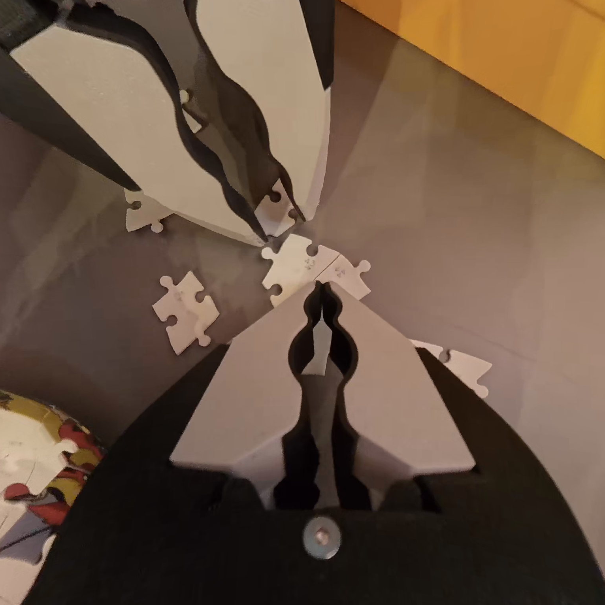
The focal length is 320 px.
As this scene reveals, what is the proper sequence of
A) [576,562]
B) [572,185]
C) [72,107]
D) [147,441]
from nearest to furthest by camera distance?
1. [576,562]
2. [147,441]
3. [72,107]
4. [572,185]

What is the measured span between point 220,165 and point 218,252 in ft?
0.159

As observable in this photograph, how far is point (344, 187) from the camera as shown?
0.528ft

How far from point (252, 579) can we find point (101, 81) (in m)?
0.115

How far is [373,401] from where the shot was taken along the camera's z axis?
7.6cm

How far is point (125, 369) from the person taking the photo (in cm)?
16.2

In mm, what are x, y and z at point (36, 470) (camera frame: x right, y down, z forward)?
(-75, 48, 93)

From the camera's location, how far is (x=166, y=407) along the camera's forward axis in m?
0.076

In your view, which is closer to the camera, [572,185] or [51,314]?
[572,185]

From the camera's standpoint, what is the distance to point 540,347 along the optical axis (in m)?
0.141

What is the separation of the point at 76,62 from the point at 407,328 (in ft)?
0.469

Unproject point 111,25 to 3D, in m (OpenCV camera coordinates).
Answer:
(-0.047, -0.068, 0.086)

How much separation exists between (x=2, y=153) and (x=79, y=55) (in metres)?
0.146

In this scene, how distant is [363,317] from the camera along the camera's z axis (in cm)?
10.8

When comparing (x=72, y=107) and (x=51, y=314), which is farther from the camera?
(x=51, y=314)

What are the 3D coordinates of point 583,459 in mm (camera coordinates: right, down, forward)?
(127, 71, 133)

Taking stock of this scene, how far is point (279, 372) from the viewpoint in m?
0.086

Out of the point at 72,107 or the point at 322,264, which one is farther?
the point at 322,264

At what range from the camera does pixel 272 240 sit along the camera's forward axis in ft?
0.532

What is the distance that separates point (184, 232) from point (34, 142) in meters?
0.097

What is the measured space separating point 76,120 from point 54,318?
11.4 cm

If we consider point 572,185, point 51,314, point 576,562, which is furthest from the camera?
point 51,314

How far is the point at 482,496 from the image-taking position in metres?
0.055
